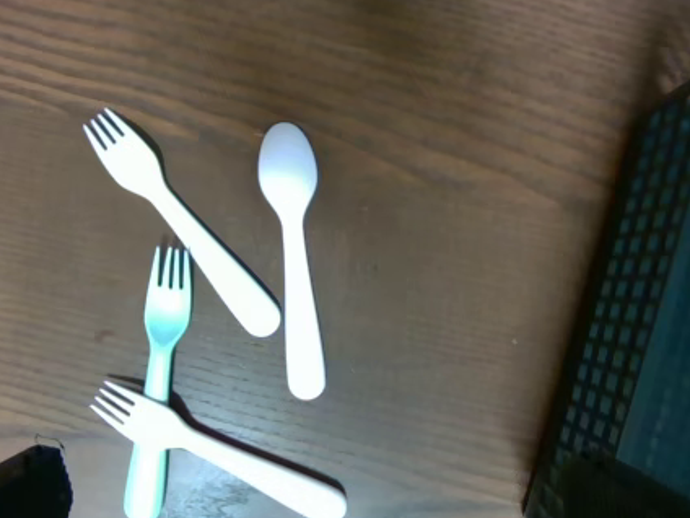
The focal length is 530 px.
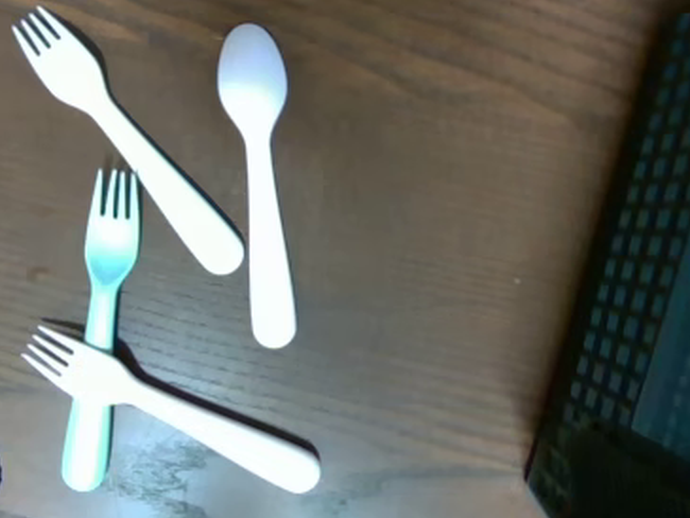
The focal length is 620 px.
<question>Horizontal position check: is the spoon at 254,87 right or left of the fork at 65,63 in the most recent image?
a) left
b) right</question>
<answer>b)</answer>
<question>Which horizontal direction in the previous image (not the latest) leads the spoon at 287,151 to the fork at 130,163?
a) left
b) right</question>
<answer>a)</answer>
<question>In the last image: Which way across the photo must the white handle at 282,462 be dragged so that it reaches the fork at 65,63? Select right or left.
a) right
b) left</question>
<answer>b)</answer>
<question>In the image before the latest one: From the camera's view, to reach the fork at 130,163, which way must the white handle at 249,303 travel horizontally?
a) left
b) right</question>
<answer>a)</answer>
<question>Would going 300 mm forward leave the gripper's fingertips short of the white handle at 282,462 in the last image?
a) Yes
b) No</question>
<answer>b)</answer>
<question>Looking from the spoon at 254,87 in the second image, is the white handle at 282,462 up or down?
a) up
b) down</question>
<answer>b)</answer>
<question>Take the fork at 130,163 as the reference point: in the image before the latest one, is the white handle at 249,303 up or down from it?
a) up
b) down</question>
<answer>b)</answer>
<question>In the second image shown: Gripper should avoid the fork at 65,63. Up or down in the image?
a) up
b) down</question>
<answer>b)</answer>
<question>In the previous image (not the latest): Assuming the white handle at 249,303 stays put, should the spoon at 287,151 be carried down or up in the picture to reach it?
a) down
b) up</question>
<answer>a)</answer>
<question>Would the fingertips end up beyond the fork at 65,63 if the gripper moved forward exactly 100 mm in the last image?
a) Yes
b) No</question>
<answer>b)</answer>
